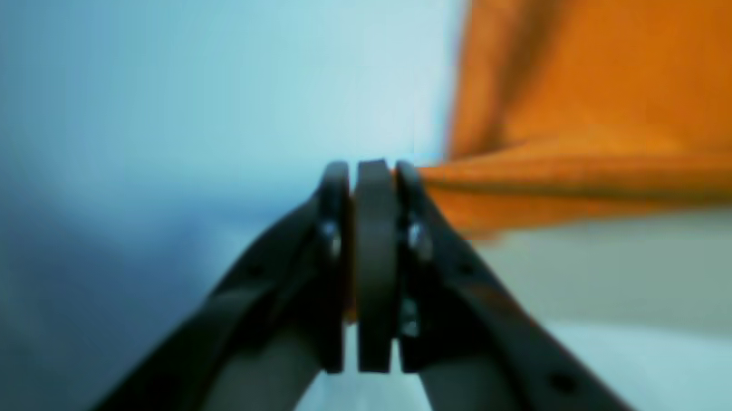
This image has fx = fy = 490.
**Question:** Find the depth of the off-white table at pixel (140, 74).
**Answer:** 33.3 cm

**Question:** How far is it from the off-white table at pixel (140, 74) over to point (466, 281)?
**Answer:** 31.9 cm

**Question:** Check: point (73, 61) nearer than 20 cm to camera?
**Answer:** No

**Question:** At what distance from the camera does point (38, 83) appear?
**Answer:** 35.6 cm

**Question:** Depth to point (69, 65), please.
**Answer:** 35.1 cm

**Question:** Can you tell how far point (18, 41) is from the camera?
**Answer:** 36.6 cm

